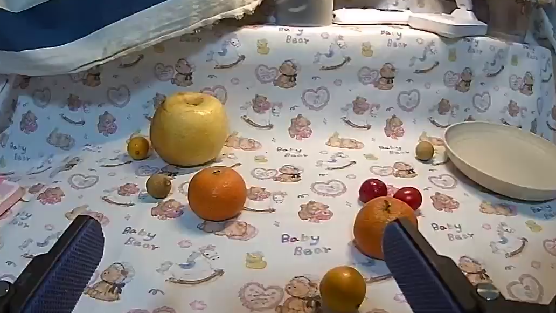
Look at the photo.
Would pulling the large yellow apple seen at [189, 126] to the right bring it closer to the centre of the photo? -> yes
To centre the small yellow fruit seen at [138, 145] in the photo, should the small yellow fruit seen at [138, 145] be slid right or left, as seen from the camera? -> right
If you crop this photo a little at a time from the bottom edge, which of the orange seen at [216, 189] or the large yellow apple seen at [189, 126] gets cut off first? -> the orange
If someone subtracted the length of the large yellow apple seen at [189, 126] from the length of the orange seen at [216, 189] and got a negative number, did they make an error? -> no
